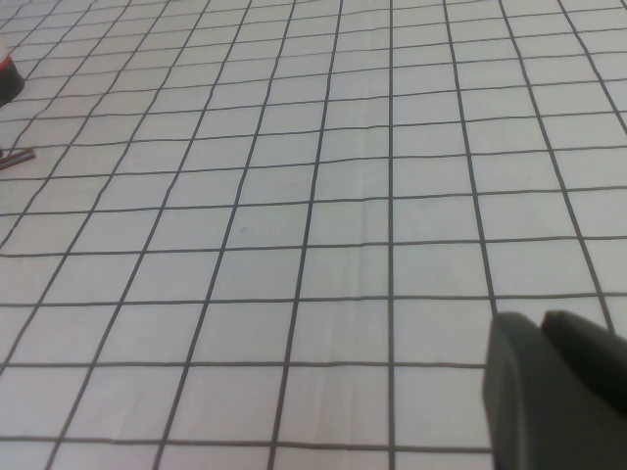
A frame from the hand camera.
### depth from camera for pixel column 97, row 275
The distance between the camera and pixel column 97, row 275 comes out to 35.4 centimetres.

### farther from camera: pixel column 410, row 233 or pixel column 28, row 427?
Of pixel column 410, row 233 and pixel column 28, row 427, the camera is farther from pixel column 410, row 233.

### What distance is pixel column 202, row 262 from the camera at?
Pixel column 202, row 262 is at a depth of 34.7 centimetres.

### In this picture, how far from the camera is pixel column 90, row 223?
Pixel column 90, row 223 appears at a camera distance of 39.2 centimetres.

### What's the depth to pixel column 401, row 423?
As far as I can tell, pixel column 401, row 423 is 24.8 centimetres from the camera.

### How far does the camera sit from pixel column 200, row 452?
In this image, the depth of pixel column 200, row 452 is roughly 25.6 centimetres.

### how far between pixel column 200, row 452 and pixel column 97, row 275
In the real scene, pixel column 200, row 452 and pixel column 97, row 275 are separated by 14.5 centimetres, point to point.

